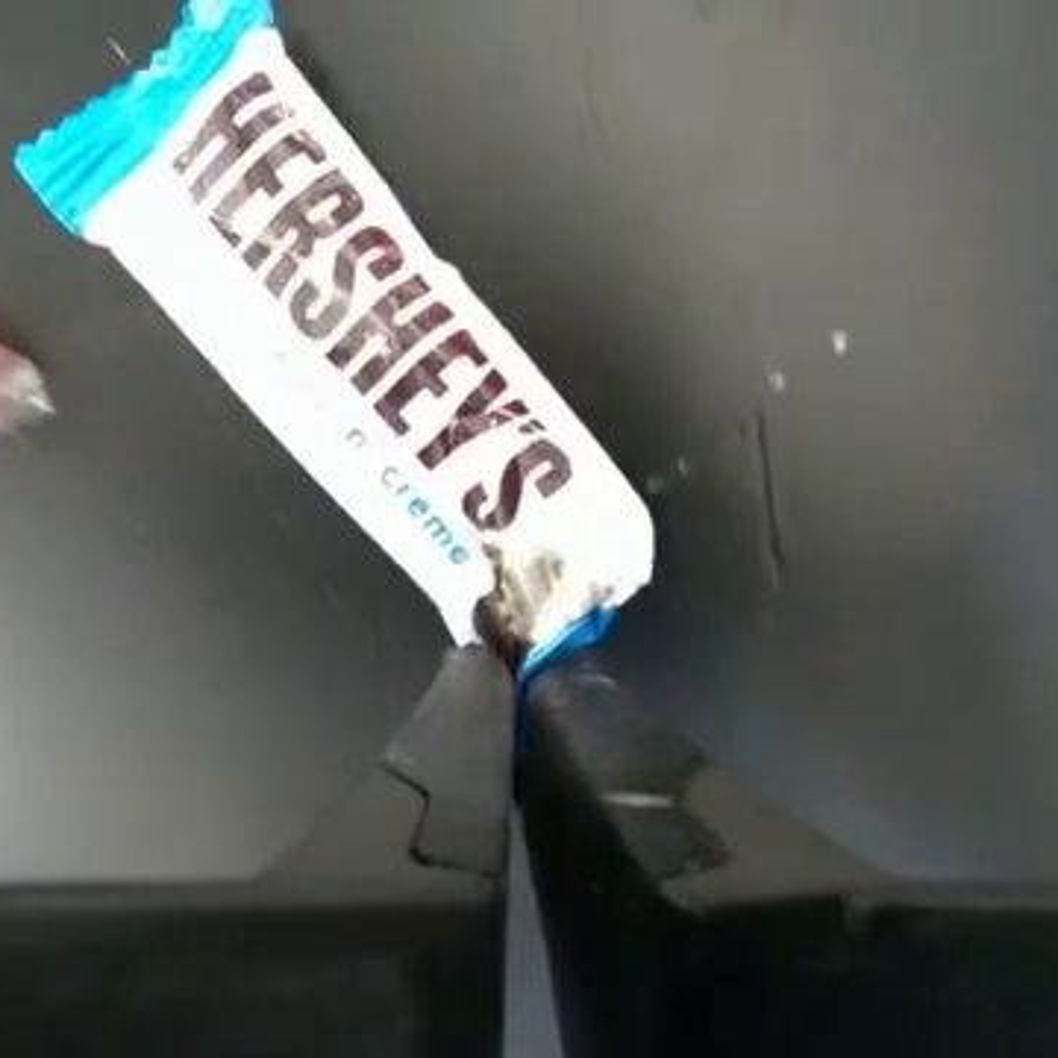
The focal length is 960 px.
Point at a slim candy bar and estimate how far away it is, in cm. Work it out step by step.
Position in the image: (207, 174)
Edge pixels: (134, 78), (604, 623)
Apparent span = sqrt((604 - 134)^2 + (623 - 78)^2) = 720 px
Physical span ≈ 7.5 cm
Distance = focal length * physical span / apparent span = 960 * 7.5 / 720 = 10.0 cm
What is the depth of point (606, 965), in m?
0.074
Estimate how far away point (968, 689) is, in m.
0.115
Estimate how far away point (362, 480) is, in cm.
9.8
